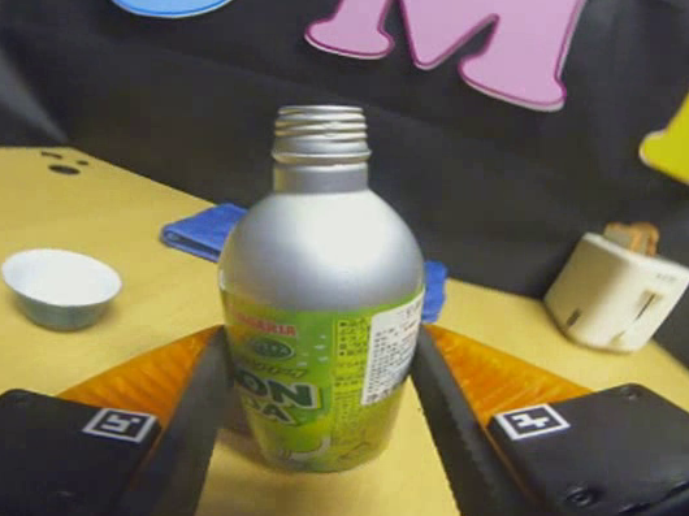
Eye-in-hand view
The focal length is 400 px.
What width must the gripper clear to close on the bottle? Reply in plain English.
0.063 metres, roughly.
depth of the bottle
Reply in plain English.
The bottle sits about 0.103 metres away.
